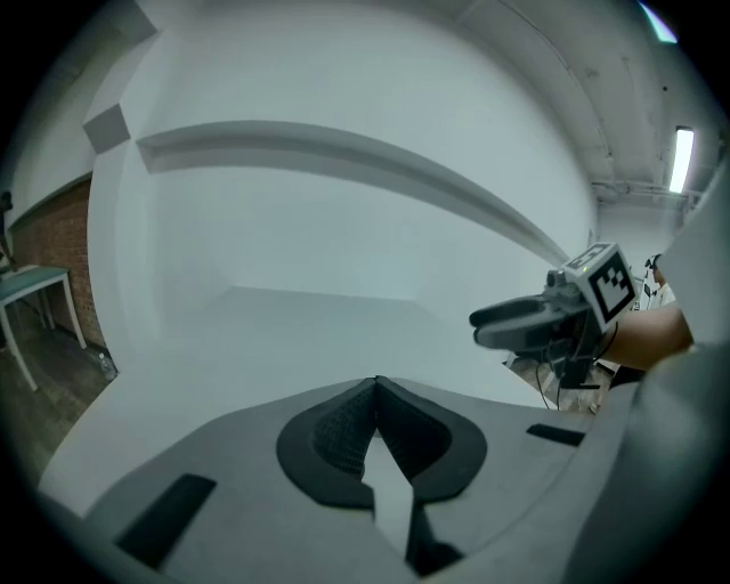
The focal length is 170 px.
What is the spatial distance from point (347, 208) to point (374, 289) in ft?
1.46

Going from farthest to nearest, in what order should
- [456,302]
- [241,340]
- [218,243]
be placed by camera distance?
[456,302], [218,243], [241,340]

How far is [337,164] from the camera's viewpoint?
69.3cm

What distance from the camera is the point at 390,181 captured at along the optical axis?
78.1cm

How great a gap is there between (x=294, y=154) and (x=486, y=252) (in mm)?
1307

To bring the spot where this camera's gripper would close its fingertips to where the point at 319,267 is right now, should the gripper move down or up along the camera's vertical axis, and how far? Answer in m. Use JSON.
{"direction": "up", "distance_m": 0.169}

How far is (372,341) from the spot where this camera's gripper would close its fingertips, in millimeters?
440

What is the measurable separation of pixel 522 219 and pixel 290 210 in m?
1.52

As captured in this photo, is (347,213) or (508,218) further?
(508,218)

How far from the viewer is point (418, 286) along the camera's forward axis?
1021 millimetres

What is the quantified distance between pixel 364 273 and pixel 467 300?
2.654ft

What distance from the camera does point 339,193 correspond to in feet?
2.43

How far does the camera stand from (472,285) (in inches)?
45.23

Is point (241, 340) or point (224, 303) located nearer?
point (241, 340)

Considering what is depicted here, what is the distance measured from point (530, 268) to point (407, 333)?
162.1cm

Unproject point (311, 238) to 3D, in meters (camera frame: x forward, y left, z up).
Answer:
(0.778, 0.283, 0.246)

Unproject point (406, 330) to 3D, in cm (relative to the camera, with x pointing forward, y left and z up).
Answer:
(65.3, -13.6, -15.4)

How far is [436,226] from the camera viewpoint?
925 mm

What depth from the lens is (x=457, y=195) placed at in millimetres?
897

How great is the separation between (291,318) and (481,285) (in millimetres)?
1278

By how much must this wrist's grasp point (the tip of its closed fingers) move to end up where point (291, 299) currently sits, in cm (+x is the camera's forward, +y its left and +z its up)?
(62.6, 36.8, 1.4)

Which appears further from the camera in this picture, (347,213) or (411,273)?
(411,273)

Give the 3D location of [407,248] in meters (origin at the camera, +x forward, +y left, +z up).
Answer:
(0.922, -0.199, 0.234)

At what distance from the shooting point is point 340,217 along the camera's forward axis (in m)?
0.78

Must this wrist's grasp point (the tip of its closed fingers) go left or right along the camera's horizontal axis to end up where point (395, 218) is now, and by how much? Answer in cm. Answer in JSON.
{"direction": "right", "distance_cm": 11.4}

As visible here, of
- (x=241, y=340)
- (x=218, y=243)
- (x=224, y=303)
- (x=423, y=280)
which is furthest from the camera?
(x=423, y=280)

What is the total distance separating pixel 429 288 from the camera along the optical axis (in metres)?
1.05
